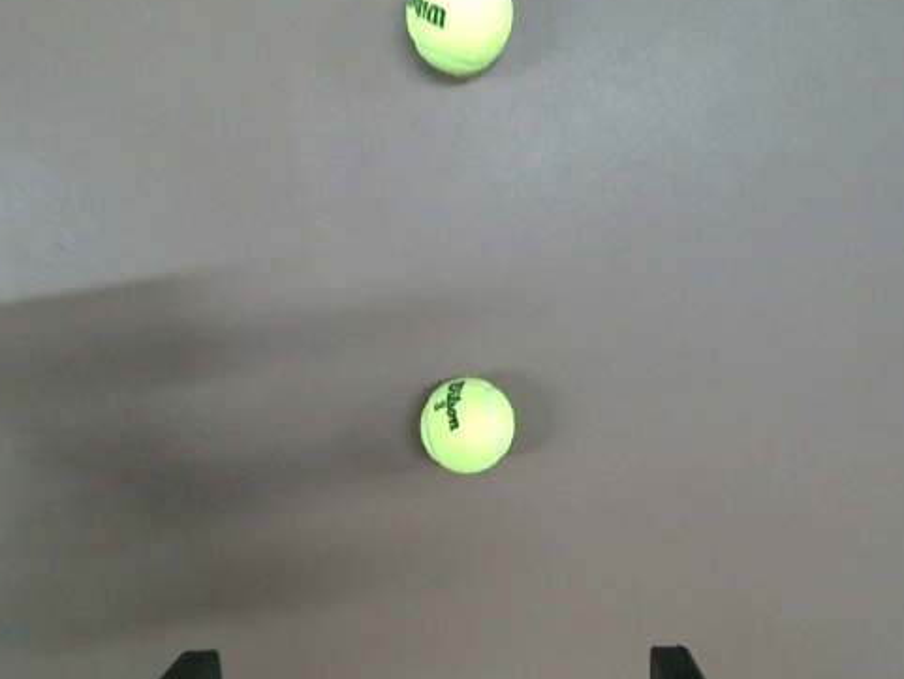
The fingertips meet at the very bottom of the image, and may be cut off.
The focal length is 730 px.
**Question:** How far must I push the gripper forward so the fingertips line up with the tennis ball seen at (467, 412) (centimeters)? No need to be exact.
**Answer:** around 35 cm

